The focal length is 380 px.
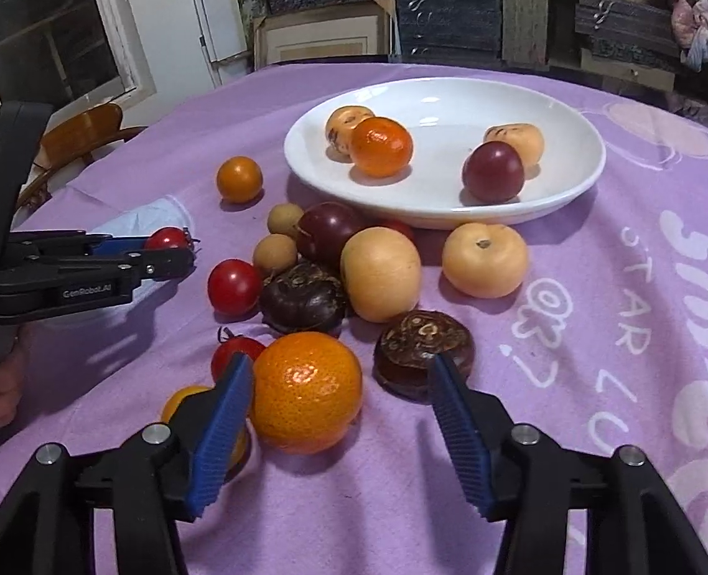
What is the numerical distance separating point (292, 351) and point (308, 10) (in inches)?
62.98

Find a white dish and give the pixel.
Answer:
(563, 192)

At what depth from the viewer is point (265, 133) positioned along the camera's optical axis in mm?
385

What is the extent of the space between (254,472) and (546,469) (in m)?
0.121

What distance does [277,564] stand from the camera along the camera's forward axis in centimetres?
11.5

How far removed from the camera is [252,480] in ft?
0.462

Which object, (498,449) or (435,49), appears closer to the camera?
(498,449)

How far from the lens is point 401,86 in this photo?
360 millimetres

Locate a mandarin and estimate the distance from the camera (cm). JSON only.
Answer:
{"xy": [307, 392], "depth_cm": 12.2}

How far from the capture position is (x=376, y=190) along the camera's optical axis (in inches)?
10.32

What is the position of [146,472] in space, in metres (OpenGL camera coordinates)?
(-0.041, -0.038, -0.062)

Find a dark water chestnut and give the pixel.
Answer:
(423,354)

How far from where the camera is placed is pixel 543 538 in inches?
1.81

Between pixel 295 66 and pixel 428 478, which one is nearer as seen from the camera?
pixel 428 478

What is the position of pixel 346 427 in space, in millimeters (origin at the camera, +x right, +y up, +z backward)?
(-3, -51, -132)

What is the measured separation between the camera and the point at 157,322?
21.4cm

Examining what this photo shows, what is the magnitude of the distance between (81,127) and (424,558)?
1199mm

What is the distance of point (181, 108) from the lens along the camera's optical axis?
0.584 m

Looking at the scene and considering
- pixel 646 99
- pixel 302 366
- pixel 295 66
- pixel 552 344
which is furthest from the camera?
pixel 646 99

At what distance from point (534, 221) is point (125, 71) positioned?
1.531 meters
